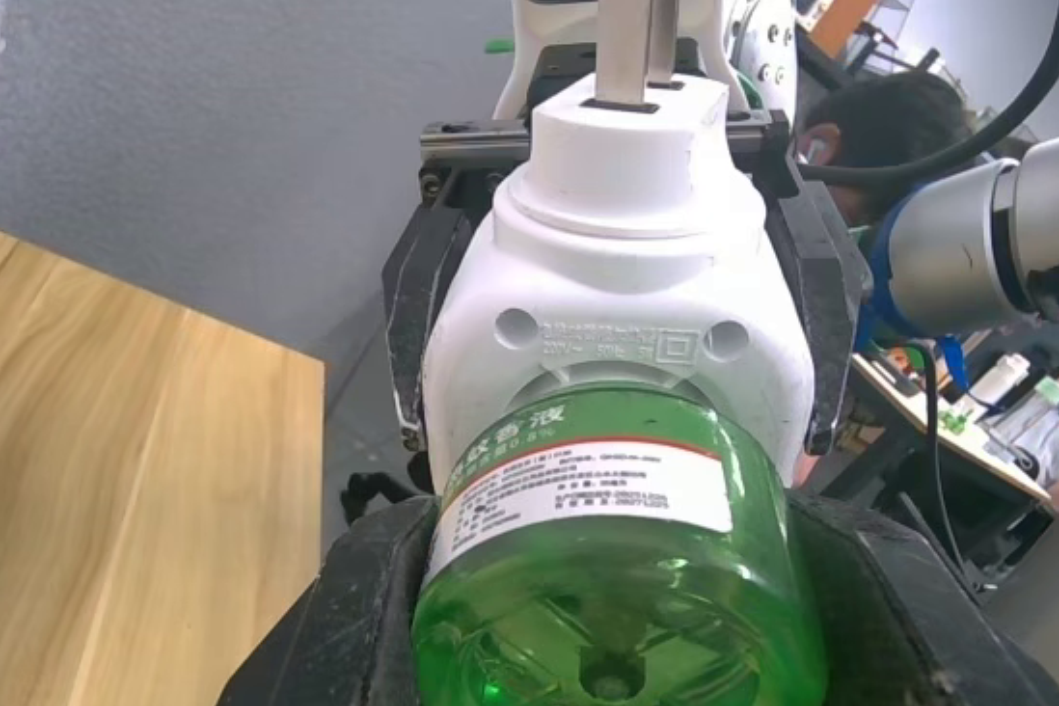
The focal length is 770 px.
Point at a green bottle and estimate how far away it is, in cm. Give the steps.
Location: (614, 633)
Opposite edges: (416, 622), (797, 563)
Size in pixels = sqrt((797 - 416)^2 + (622 - 563)^2) = 386 px
Real size: about 3.7 cm
Distance = focal length * real size / size in pixels = 770 * 3.7 / 386 = 7.4 cm
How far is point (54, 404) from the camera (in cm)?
38.8
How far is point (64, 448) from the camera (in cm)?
37.0
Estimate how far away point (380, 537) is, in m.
0.080
